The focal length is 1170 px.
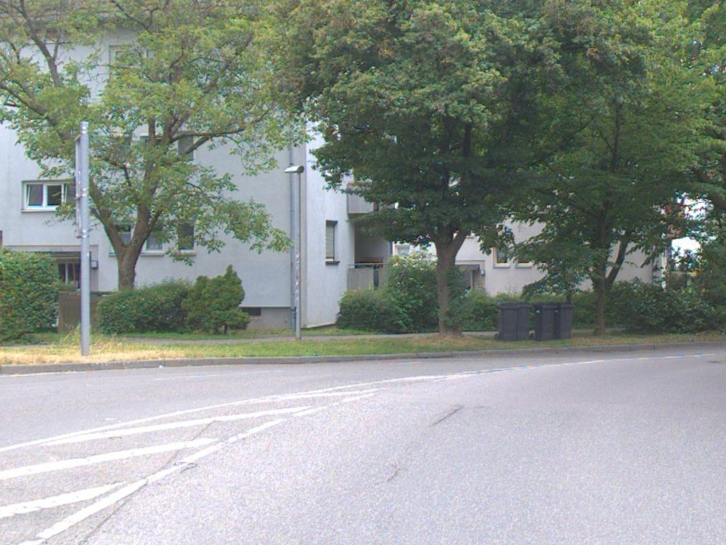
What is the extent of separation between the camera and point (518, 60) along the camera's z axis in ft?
80.0

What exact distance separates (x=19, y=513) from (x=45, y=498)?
0.40 meters

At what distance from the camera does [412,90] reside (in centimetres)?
2289

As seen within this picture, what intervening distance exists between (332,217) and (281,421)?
95.4 ft

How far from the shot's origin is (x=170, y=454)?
30.3ft

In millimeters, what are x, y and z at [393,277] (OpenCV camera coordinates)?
(988, 170, 37876)

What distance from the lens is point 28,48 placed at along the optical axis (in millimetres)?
33745

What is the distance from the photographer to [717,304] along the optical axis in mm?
33577

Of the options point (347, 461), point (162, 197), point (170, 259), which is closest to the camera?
point (347, 461)

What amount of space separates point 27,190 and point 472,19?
73.0 ft

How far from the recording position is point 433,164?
2525cm

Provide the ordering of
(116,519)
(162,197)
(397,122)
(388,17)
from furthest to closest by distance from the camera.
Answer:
(162,197) > (397,122) > (388,17) > (116,519)

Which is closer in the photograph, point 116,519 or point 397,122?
point 116,519

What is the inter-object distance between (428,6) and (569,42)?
4765 mm

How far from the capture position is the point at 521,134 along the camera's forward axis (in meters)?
27.9

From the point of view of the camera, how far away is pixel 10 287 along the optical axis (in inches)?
1076

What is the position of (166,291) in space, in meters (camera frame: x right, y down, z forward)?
(-5.50, 0.49, 33.85)

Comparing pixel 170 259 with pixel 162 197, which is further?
pixel 170 259

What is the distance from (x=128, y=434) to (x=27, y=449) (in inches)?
44.7

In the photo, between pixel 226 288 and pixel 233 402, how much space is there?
68.0 ft

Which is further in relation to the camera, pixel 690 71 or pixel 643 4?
pixel 690 71

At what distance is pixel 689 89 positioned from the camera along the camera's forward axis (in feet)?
100

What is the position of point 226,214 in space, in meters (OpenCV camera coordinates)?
(-3.57, -1.48, 31.58)
